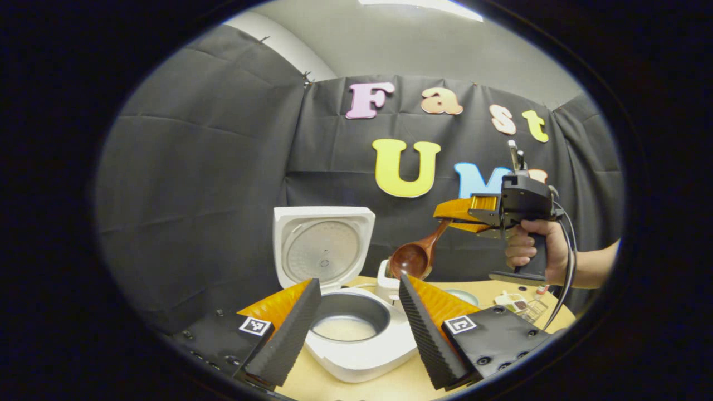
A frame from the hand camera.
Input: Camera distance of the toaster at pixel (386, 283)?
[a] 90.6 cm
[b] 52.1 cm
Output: [b] 52.1 cm
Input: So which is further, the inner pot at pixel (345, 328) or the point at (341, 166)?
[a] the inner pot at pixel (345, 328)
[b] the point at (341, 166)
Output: [b] the point at (341, 166)
